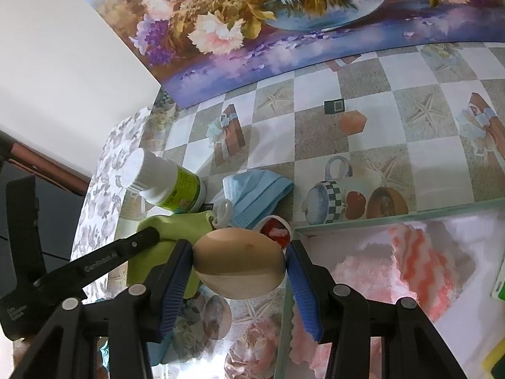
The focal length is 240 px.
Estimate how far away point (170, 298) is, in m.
0.077
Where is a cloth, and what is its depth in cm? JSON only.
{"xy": [179, 226], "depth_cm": 22.3}
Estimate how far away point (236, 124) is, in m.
0.325
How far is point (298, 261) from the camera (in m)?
0.095
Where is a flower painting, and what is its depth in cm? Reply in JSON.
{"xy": [222, 2], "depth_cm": 24.0}
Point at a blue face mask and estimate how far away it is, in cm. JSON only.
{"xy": [254, 193], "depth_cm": 22.0}
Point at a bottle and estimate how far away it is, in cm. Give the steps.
Pixel: (169, 186)
Opposite edges: (153, 205), (174, 163)
Span in the image = √((174 − 153)² + (205 − 163)²) = 47 px
Real span ≈ 5.5 cm
Depth = focal length × real span ÷ span in the image = 240 × 5.5 ÷ 47 = 28.1 cm
